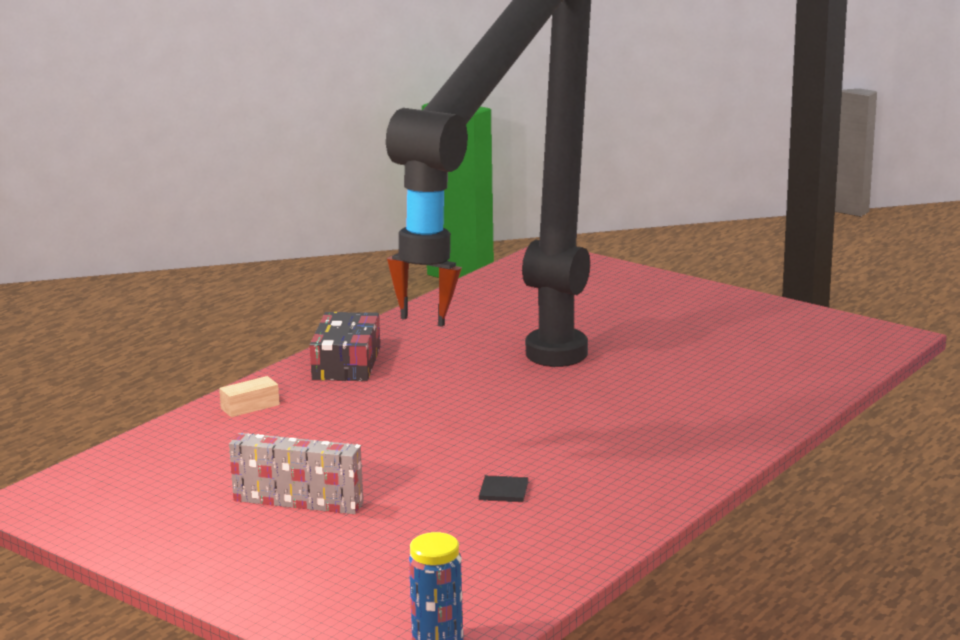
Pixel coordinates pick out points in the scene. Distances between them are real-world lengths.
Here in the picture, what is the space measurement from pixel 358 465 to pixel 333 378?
1.534 feet

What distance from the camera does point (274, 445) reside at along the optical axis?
8.258ft

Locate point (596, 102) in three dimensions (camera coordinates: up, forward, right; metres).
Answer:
(0.668, 5.382, 0.358)

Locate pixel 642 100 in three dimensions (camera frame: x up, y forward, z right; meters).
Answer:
(0.678, 5.410, 0.502)

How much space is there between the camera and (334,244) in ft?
17.629

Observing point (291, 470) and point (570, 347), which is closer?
point (291, 470)

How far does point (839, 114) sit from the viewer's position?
4.581 metres

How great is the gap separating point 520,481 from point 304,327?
91.47 inches

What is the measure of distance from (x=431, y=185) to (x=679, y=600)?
4.214 ft

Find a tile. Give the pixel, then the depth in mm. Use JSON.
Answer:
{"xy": [503, 488], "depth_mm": 2566}

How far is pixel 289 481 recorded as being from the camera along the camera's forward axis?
252.3cm

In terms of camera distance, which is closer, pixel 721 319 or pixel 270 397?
pixel 270 397

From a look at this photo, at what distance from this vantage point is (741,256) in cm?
530.1

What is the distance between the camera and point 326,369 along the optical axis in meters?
2.954

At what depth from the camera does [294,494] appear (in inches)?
99.58

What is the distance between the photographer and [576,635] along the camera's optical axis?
3.345 metres

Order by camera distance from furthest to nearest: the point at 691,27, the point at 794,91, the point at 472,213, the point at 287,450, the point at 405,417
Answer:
the point at 691,27, the point at 472,213, the point at 794,91, the point at 405,417, the point at 287,450

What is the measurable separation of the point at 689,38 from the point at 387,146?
3.015m
